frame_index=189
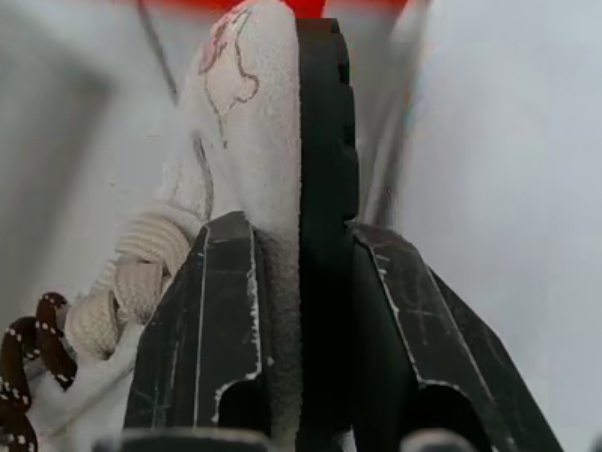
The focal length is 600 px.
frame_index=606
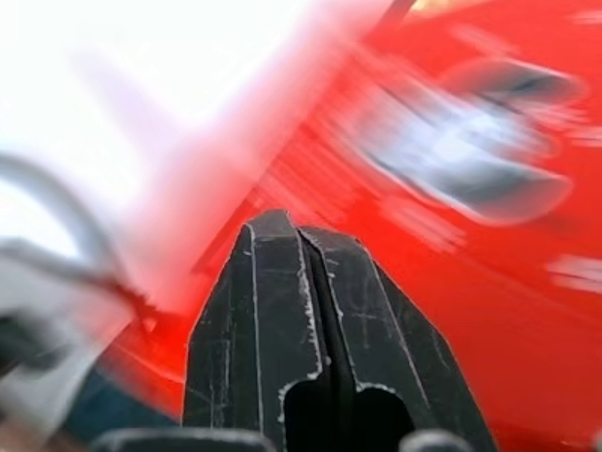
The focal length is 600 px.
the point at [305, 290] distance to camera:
0.072 meters
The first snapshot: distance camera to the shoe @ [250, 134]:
0.098 meters
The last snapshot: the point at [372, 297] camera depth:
0.075 meters
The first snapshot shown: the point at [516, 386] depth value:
0.067 meters
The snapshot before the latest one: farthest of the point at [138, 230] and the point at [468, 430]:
the point at [138, 230]
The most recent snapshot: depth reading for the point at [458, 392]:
0.066 meters
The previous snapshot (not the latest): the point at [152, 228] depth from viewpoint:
0.117 meters
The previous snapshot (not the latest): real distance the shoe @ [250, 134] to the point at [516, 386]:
0.055 meters
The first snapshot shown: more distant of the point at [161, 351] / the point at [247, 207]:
the point at [247, 207]
